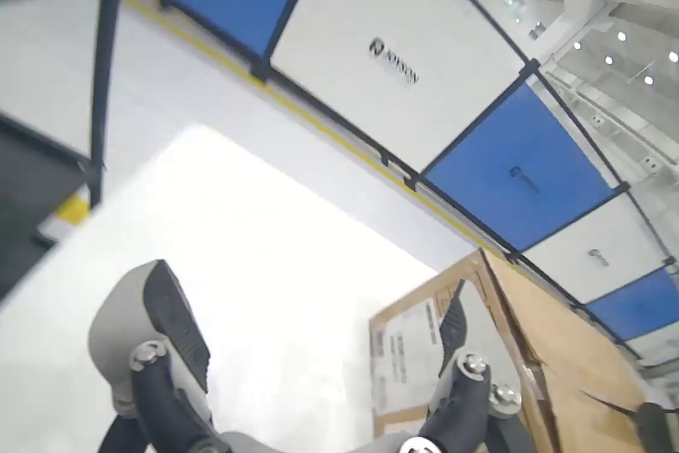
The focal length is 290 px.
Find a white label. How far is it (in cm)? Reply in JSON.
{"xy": [408, 354], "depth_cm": 28.4}
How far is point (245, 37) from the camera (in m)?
1.944
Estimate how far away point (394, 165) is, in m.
2.457
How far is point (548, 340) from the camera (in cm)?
23.4
